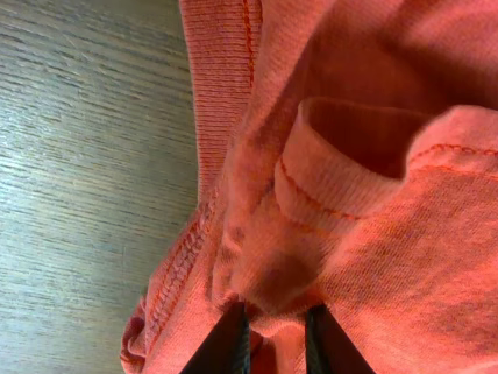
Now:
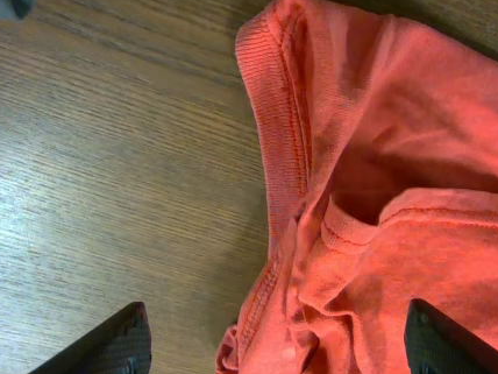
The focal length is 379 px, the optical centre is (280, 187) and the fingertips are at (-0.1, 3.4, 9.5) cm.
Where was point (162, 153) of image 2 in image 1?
[90, 120]
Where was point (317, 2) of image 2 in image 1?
out of view
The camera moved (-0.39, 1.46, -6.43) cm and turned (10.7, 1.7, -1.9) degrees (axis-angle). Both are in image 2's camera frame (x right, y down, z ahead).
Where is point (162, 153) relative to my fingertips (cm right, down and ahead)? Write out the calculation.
In image 1: (90, 120)
Lens distortion: small
Without the rotation = (90, 120) rotated by (-10.7, -1.7, 1.9) degrees = (80, 185)
Disparity in x = 80 - 162 = -82 px
Pixels from centre = 80 - 280 = -200 px
Depth = (focal length × move right - pixels from centre × move ahead) / disparity = (379 × (-0.39) - (-200) × (-6.43)) / (-82) = (-147.81 - 1286) / (-82) = -1433.81 / (-82) = 17.5 cm
Right of the camera = (x - centre x) × depth / focal length = (162 - 280) × 17.5 / 379 = -5.4 cm
Down from the camera = (y - centre y) × depth / focal length = (153 - 187) × 17.5 / 379 = -1.6 cm
Offset = (right, down, depth) - fingertips = (-5.4, -1.6, 17.5) - (-0.1, 3.4, 9.5) = (-5.3, -5.0, 8.0) cm
Between the fingers? no
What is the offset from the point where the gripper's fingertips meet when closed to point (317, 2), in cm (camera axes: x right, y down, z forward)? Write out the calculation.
In image 1: out of view, so can't triangulate
Depth ≈ 13.3 cm
Right of the camera = (x - centre x) × depth / focal length = (317 - 280) × 13.3 / 379 = 1.3 cm
Down from the camera = (y - centre y) × depth / focal length = (2 - 187) × 13.3 / 379 = -6.5 cm
Offset = (right, down, depth) - fingertips = (1.3, -6.5, 13.3) - (-0.1, 3.4, 9.5) = (1.4, -9.9, 3.8) cm
Between the fingers? no
